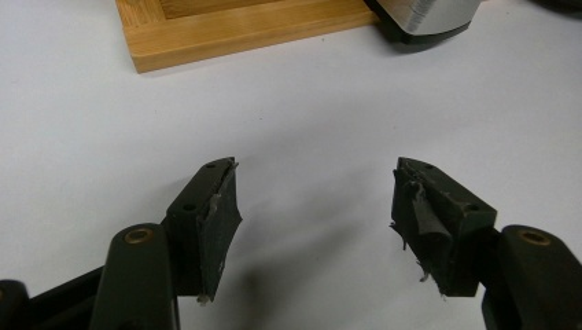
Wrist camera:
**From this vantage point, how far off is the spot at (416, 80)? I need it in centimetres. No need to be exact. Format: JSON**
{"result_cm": 17}

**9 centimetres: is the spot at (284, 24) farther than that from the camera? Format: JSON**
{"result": true}

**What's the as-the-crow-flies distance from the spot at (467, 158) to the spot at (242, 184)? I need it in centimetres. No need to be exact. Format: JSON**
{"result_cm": 11}

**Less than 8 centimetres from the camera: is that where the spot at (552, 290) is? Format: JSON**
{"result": true}

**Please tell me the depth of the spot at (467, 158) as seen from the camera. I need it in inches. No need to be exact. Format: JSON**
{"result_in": 6}

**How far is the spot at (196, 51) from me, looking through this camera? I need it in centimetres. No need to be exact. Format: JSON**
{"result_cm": 14}

